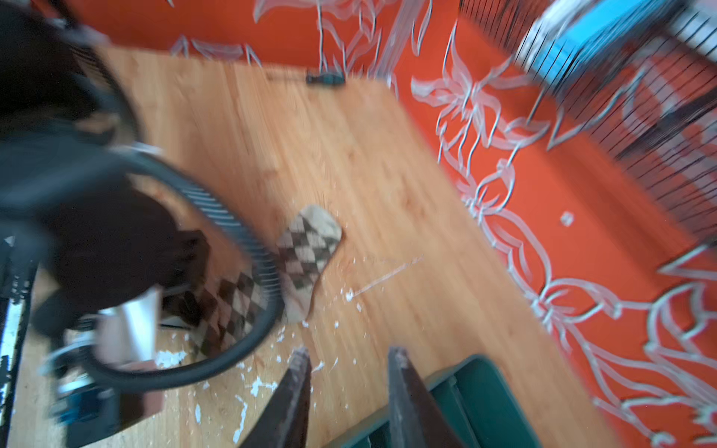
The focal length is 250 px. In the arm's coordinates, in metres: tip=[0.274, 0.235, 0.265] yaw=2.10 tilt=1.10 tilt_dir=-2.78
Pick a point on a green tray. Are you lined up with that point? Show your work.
Green tray: pixel (488, 391)
Spot straight below the gripper: (281, 390)
Error right in the image ≈ 0.251 m
Error up in the image ≈ -0.002 m
Image right, in the arm's axes = (cos(yaw), sin(yaw)) = (cos(2.10), sin(2.10)) = (-0.505, 0.863)
Image up, in the arm's axes = (-sin(yaw), cos(yaw)) = (-0.863, -0.505)
Move = error right × image right + error up × image up = 0.251 × (-0.505, 0.863) + (-0.002) × (-0.863, -0.505) = (-0.125, 0.218) m
Goal = tip + move = (0.274, 0.235) + (-0.125, 0.218) = (0.149, 0.453) m
Length of the move = √((-0.125)² + 0.218²) = 0.251 m
Lined up (within 0.02 m)? 0.251 ≥ 0.02, so no
